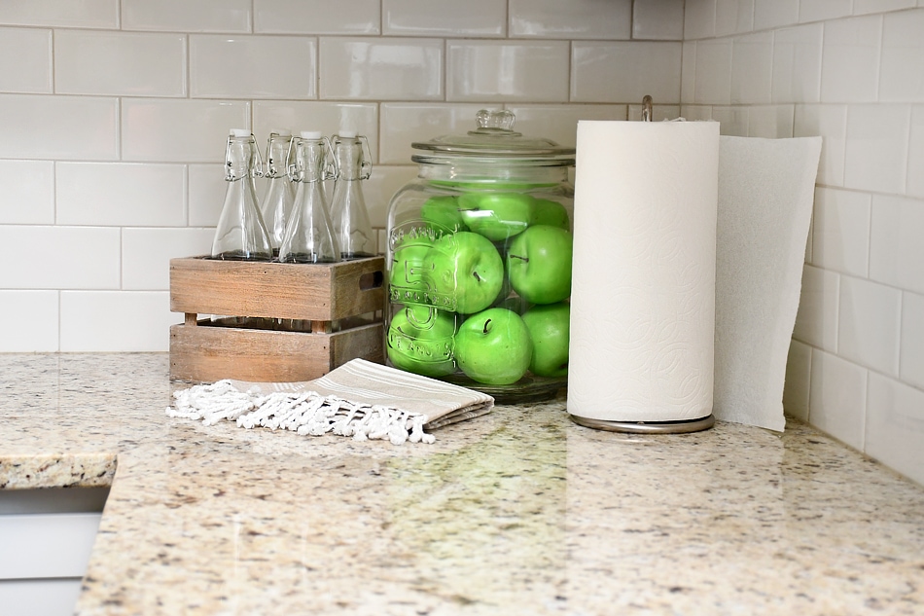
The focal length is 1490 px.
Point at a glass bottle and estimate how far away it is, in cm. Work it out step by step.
Pixel: (309, 202)
Edge pixels: (308, 262), (310, 132)
Apparent size = √((310 - 308)² + (262 - 132)²) = 130 px
Actual size ≈ 13.8 cm
Depth = focal length · actual size / apparent size = 1490 · 13.8 / 130 = 158.2 cm
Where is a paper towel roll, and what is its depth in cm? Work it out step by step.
Pixel: (644, 270)
Edge pixels: (638, 418), (650, 124)
Apparent size = √((650 - 638)² + (418 - 124)²) = 294 px
Actual size ≈ 27.4 cm
Depth = focal length · actual size / apparent size = 1490 · 27.4 / 294 = 138.9 cm
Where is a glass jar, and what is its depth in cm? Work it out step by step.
Pixel: (484, 262)
Edge pixels: (481, 390), (484, 110)
Apparent size = √((484 - 481)² + (390 - 110)²) = 280 px
Actual size ≈ 28.2 cm
Depth = focal length · actual size / apparent size = 1490 · 28.2 / 280 = 150.1 cm
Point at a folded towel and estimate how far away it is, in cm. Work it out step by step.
Pixel: (338, 403)
Edge pixels: (175, 403), (493, 406)
Apparent size = √((493 - 175)² + (406 - 403)²) = 318 px
Actual size ≈ 30.5 cm
Depth = focal length · actual size / apparent size = 1490 · 30.5 / 318 = 142.9 cm
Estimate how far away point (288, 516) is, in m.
1.177
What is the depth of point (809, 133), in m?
1.408
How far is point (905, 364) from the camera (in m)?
1.268
